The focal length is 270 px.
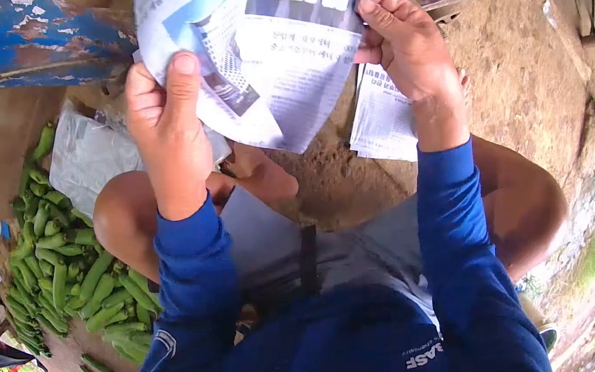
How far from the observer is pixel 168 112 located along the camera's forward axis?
19.1 centimetres

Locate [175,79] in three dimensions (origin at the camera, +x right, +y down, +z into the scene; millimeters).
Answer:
(-90, -82, 179)

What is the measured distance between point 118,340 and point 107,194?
38.30 inches

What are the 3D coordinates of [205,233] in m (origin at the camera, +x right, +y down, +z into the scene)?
(-0.104, 0.054, 0.291)

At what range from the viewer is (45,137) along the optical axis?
642mm

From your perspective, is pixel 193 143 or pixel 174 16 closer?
pixel 174 16

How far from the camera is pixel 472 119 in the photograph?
2.209 ft

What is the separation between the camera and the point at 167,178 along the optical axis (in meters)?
0.209

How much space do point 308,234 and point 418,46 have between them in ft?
1.054

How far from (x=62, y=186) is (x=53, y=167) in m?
0.078

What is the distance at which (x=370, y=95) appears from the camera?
0.664 m

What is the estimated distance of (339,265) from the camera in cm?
40.9

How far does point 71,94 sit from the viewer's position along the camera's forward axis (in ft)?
2.021

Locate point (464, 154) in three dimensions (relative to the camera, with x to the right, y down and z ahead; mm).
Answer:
(201, -39, 280)

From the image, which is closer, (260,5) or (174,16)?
(174,16)

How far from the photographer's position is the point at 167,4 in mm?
148

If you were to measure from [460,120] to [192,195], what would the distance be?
289 millimetres

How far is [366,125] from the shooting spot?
691mm

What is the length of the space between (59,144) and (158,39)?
83.3cm

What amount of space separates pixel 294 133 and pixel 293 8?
137 millimetres
